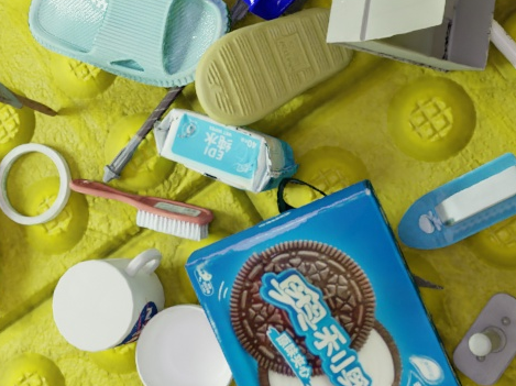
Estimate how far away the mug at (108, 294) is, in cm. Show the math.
Edges: (52, 299), (165, 299)
True span across the view ≈ 12.0 cm
Apparent span = 165 - 52 = 113 px
Focal length ≈ 1010 px
Distance = focal length * true span / apparent span = 1010 * 12.0 / 113 = 107.3 cm
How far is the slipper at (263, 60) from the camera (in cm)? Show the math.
Edges: (197, 99), (329, 19)
True span across the view ≈ 16.0 cm
Apparent span = sqrt((329 - 197)^2 + (99 - 19)^2) = 154 px
Distance = focal length * true span / apparent span = 1010 * 16.0 / 154 = 104.9 cm
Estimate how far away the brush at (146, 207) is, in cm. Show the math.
Edges: (70, 188), (211, 222)
True span across the view ≈ 15.8 cm
Apparent span = sqrt((211 - 70)^2 + (222 - 188)^2) = 145 px
Distance = focal length * true span / apparent span = 1010 * 15.8 / 145 = 110.1 cm
